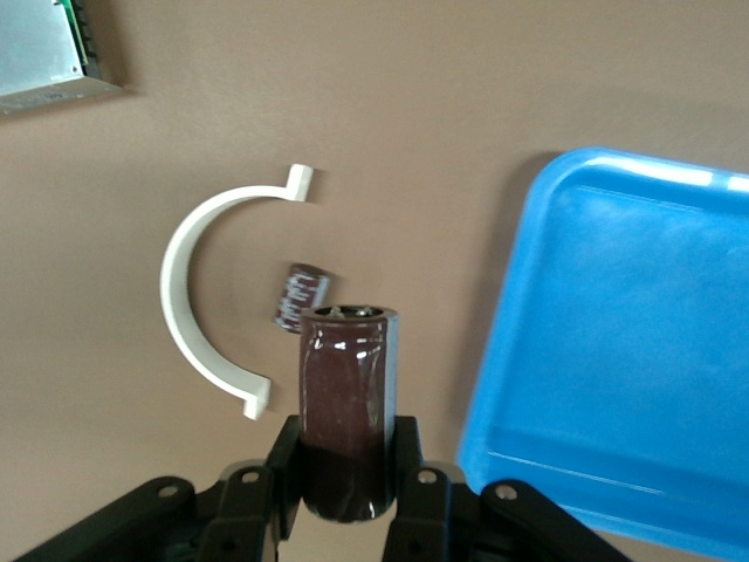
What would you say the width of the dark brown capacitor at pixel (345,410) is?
0.030 meters.

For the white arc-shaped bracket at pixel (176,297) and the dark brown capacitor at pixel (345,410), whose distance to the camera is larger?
The white arc-shaped bracket.

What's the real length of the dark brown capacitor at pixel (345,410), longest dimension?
0.065 meters.

